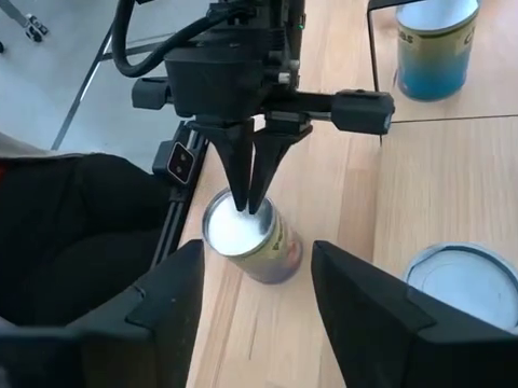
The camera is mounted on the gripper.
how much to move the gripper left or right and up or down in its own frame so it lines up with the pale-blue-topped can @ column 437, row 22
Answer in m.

Right: 0.176 m, up: 0.089 m.

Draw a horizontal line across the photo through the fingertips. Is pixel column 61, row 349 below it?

Yes.

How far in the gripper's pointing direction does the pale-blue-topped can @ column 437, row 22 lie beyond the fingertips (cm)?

24.6 cm.

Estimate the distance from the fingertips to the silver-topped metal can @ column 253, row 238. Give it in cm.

17.7 cm.

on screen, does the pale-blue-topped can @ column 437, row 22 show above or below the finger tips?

Above.

